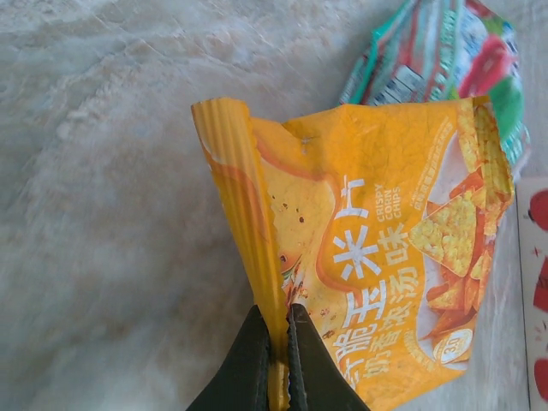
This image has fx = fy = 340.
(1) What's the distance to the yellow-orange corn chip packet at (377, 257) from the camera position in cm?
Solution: 11.3
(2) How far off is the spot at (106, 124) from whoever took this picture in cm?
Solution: 9.7
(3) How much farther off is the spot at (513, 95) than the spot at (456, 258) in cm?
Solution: 4.8
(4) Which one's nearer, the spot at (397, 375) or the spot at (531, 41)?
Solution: spot at (397, 375)
